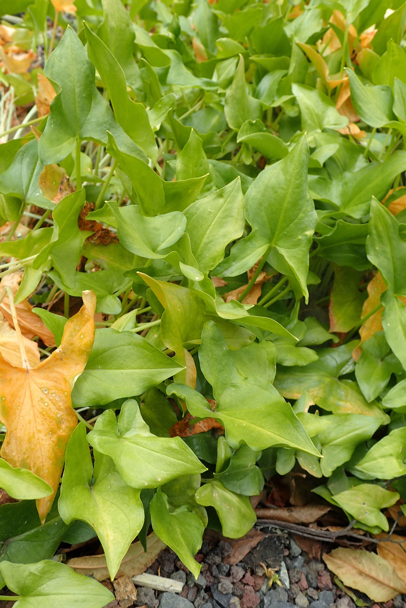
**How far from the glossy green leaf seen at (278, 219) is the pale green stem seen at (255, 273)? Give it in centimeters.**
5.1 centimetres

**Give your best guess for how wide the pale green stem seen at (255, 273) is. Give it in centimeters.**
0.4 centimetres

